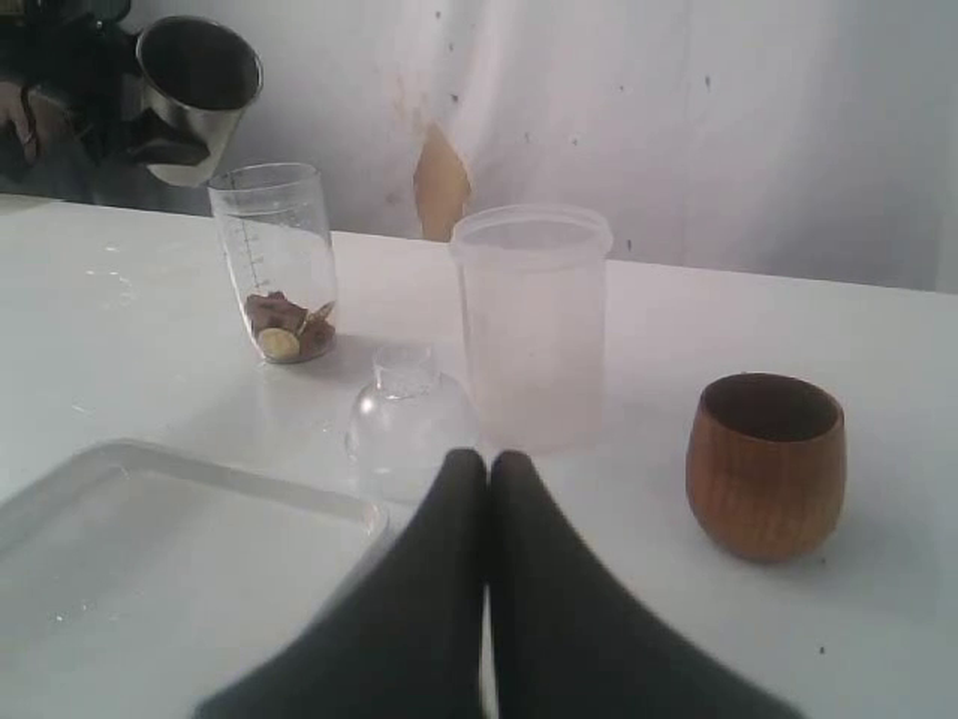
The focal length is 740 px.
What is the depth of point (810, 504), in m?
0.354
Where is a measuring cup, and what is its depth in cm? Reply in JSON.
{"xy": [277, 261], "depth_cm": 56.2}
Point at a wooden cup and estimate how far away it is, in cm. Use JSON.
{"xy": [767, 466], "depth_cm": 35.0}
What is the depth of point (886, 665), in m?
0.321
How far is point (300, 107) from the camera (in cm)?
107.2
